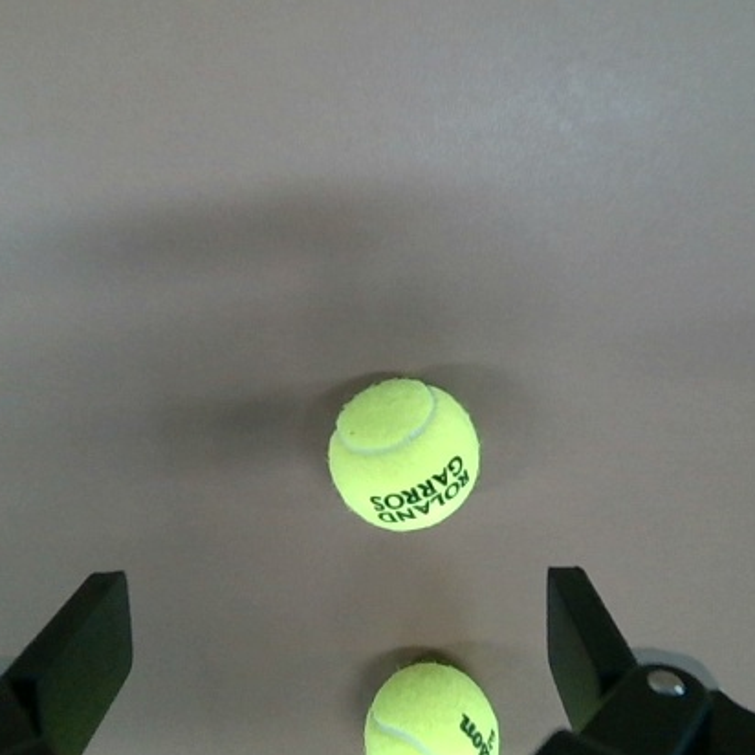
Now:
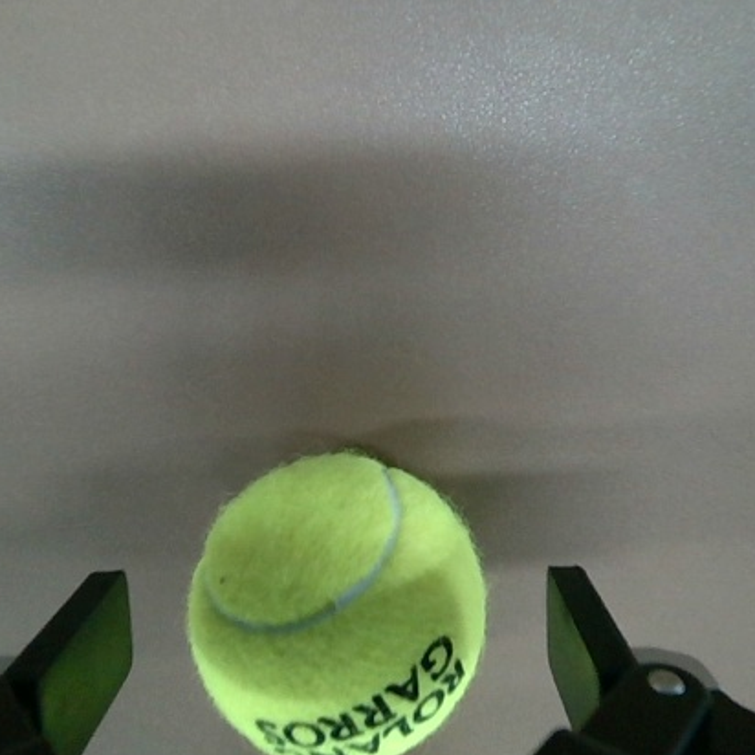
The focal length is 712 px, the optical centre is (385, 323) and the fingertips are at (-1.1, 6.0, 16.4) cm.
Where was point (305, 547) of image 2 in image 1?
[391, 415]
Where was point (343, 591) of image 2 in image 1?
[411, 434]
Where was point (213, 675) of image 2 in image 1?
[348, 478]
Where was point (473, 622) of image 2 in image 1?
[473, 454]
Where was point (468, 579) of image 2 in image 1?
[470, 435]
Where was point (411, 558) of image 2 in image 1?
[441, 421]
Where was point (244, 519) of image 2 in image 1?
[359, 406]
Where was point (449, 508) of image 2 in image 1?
[459, 403]
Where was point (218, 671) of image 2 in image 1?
[352, 475]
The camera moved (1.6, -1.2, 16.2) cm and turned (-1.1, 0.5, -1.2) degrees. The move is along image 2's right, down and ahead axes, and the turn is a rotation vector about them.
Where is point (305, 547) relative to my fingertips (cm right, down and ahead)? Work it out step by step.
In image 1: (391, 415)
Lens distortion: small
Without the rotation = (391, 415) rotated by (1.1, -0.5, 1.2) degrees = (383, 401)
Disparity in y = 401 - 547 = -146 px
Pixels from centre = 401 - 323 = 78 px
Depth = (focal length × move down - pixels from centre × move ahead) / disparity = (712 × (-1.2) - 78 × 16.2) / (-146) = (-854.4 - 1263.6) / (-146) = -2118 / (-146) = 14.5 cm
Right of the camera = (x - centre x) × depth / focal length = (305 - 385) × 14.5 / 712 = -1.6 cm
Down from the camera = (y - centre y) × depth / focal length = (547 - 323) × 14.5 / 712 = 4.6 cm
Offset = (right, down, depth) - fingertips = (-1.6, 4.6, 14.5) - (-1.1, 6.0, 16.4) = (-0.5, -1.4, -1.9) cm
Would the fingertips close on that exact spot? maybe
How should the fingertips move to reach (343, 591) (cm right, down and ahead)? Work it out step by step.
In image 1: (411, 434)
Lens distortion: small
Without the rotation = (411, 434) rotated by (1.1, -0.5, 1.2) degrees = (403, 420)
Disparity in y = 420 - 591 = -171 px
Pixels from centre = 420 - 323 = 97 px
Depth = (focal length × move down - pixels from centre × move ahead) / disparity = (712 × (-1.2) - 97 × 16.2) / (-171) = (-854.4 - 1571.4) / (-171) = -2425.8 / (-171) = 14.2 cm
Right of the camera = (x - centre x) × depth / focal length = (343 - 385) × 14.2 / 712 = -0.8 cm
Down from the camera = (y - centre y) × depth / focal length = (591 - 323) × 14.2 / 712 = 5.3 cm
Offset = (right, down, depth) - fingertips = (-0.8, 5.3, 14.2) - (-1.1, 6.0, 16.4) = (0.3, -0.7, -2.2) cm
Would the fingertips close on that exact spot? yes
